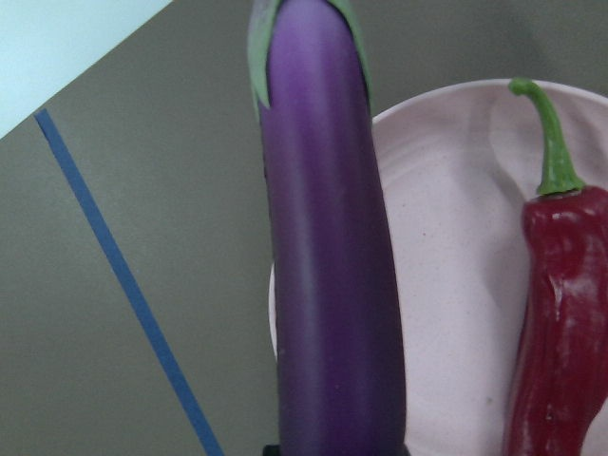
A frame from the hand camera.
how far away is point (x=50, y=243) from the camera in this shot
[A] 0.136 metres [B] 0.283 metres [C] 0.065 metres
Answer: [B] 0.283 metres
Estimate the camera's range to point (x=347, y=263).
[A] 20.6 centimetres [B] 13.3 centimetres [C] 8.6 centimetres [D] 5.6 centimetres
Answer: [C] 8.6 centimetres
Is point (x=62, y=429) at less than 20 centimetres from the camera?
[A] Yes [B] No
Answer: [B] No
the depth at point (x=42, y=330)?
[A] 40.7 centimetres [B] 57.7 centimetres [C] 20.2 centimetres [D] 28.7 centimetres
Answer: [D] 28.7 centimetres
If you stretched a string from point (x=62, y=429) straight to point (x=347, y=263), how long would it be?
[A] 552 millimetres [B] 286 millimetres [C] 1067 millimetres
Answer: [B] 286 millimetres
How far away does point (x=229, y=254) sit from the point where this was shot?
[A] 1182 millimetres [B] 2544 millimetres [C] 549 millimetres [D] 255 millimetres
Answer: [D] 255 millimetres
